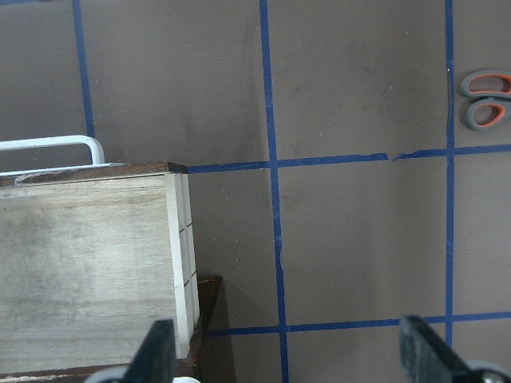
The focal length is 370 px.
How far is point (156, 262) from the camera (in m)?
0.397
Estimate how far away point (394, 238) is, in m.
0.515
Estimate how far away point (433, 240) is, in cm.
51.5
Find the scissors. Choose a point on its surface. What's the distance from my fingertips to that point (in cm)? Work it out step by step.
Where the fingertips would meet: pixel (284, 326), depth: about 16.0 cm
Scissors: pixel (489, 84), depth: about 48.5 cm
Ahead = object depth - fingertip depth = 48.5 - 16.0 = 32.5 cm
Right of the fingertips: about 29.3 cm
Down from the fingertips: about -20.1 cm
Distance = sqrt(ahead^2 + right^2 + down^2) = sqrt(32.5^2 + 29.3^2 + (-20.1)^2) = 48.2 cm
